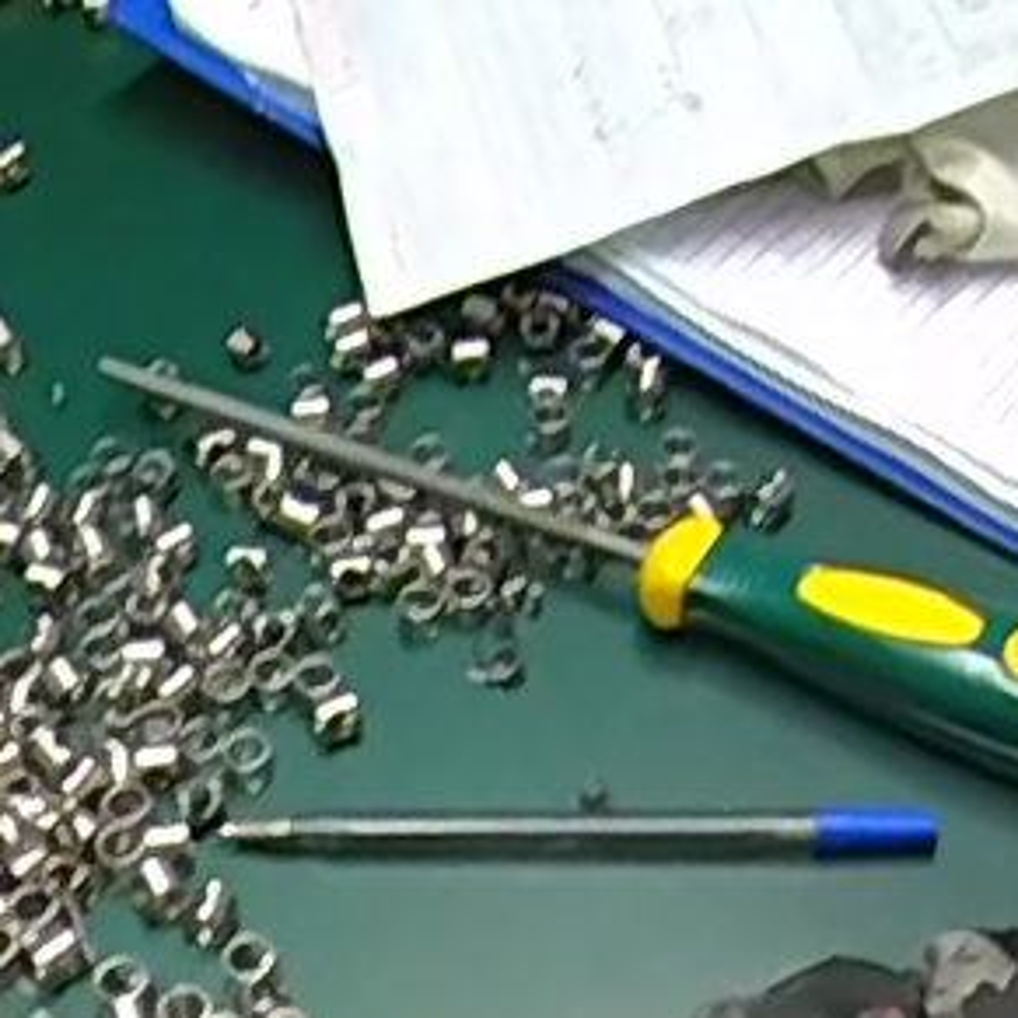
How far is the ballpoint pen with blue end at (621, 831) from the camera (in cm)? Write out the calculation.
Edges: (214, 831), (938, 831)
Actual span ≈ 14.6 cm
Span in the image = 938 - 214 = 724 px
Focal length ≈ 1950 px
Depth = focal length × actual span / span in the image = 1950 × 14.6 / 724 = 39.3 cm
